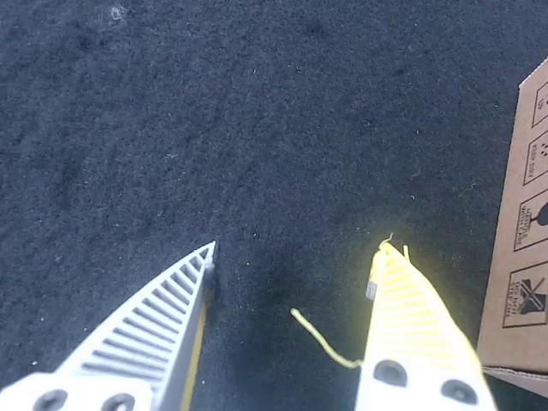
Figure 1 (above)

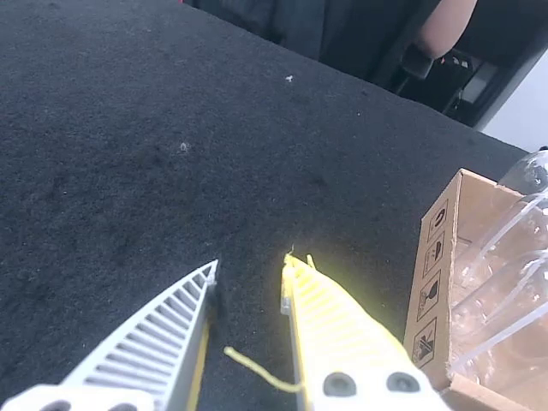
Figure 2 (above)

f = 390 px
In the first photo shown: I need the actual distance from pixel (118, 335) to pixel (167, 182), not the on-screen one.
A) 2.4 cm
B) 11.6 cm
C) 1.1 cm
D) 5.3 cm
B)
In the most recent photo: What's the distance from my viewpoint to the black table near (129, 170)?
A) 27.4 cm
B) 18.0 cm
A)
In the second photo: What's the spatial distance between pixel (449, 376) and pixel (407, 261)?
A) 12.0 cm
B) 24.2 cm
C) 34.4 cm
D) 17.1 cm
A)
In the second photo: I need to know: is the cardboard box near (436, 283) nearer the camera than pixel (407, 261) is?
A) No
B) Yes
B)
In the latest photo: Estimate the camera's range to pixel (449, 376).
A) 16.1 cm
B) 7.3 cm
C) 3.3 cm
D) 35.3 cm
A)
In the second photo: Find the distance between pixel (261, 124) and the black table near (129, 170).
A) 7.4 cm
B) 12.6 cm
B)
